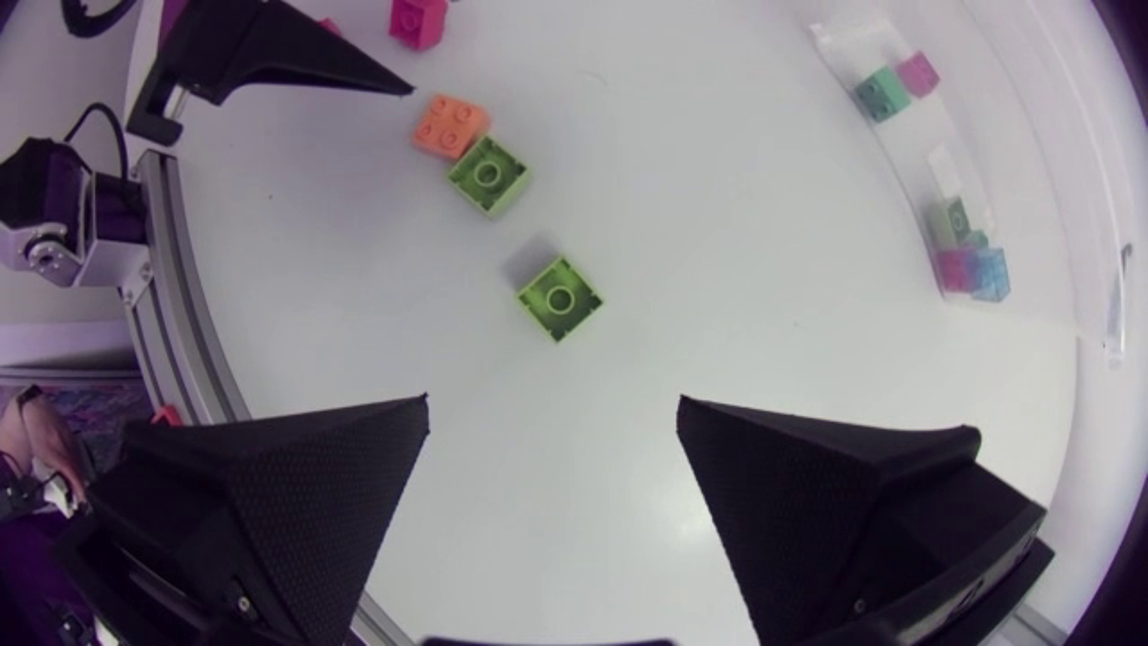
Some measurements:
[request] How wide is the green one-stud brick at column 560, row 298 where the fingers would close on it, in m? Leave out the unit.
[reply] 0.030
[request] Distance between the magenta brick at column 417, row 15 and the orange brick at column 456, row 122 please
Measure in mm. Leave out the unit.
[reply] 84
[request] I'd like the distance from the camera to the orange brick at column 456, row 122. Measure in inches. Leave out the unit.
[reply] 7.8
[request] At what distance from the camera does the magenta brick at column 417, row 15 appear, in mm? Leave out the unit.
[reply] 190
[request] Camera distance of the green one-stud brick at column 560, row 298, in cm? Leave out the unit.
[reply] 20.1
